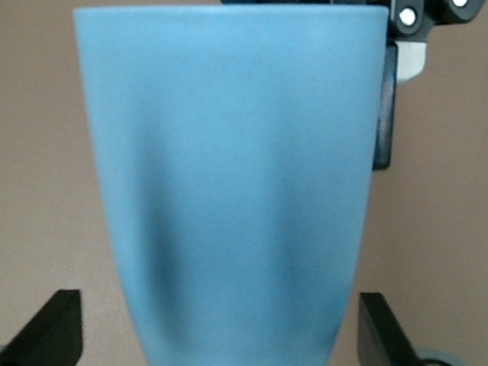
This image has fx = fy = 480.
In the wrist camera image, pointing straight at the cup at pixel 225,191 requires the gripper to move up.
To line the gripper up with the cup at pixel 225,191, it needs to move 0.5 cm to the right.
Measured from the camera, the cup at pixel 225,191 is 10.0 cm away.
